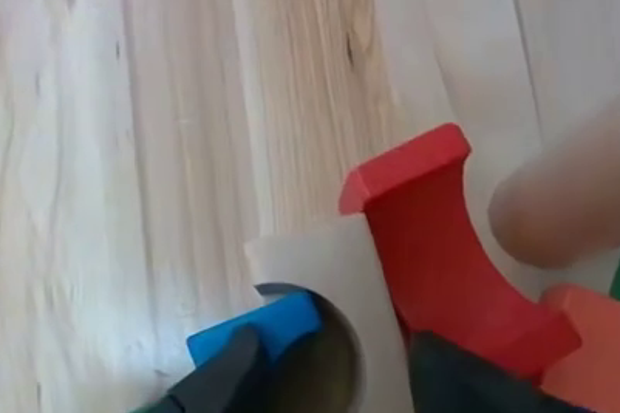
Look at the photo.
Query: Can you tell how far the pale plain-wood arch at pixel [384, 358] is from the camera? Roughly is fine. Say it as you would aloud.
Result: ten centimetres
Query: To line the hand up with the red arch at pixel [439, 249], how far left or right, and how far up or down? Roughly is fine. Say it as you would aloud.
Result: right two centimetres, then up two centimetres
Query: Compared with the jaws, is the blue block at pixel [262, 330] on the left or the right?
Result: left
